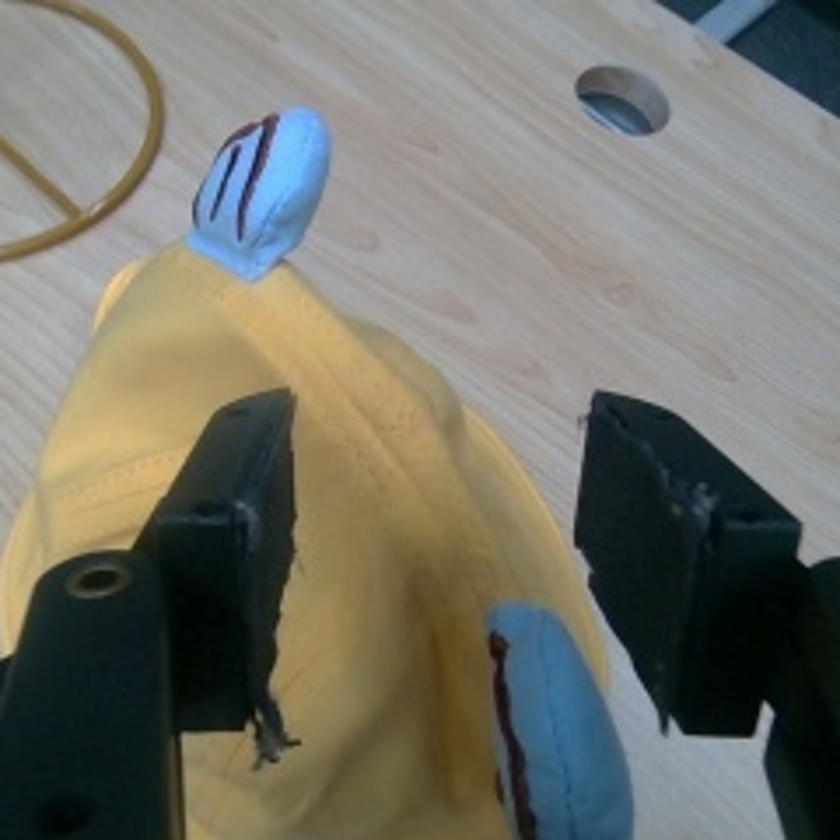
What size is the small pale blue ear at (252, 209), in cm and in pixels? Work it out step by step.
True size ≈ 3.6 cm
Edge pixels: (225, 265), (303, 108)
Size in pixels = √((303 − 225)² + (265 − 108)²) = 175 px
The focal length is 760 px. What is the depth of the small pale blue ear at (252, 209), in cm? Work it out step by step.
Depth = focal length × true size ÷ size in pixels = 760 × 3.6 ÷ 175 = 15.6 cm
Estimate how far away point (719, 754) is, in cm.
24.6
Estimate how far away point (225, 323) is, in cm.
14.4
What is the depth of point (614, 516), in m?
0.092
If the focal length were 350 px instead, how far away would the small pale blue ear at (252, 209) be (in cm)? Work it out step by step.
Depth = focal length × true size ÷ size in pixels = 350 × 3.6 ÷ 175 = 7.2 cm
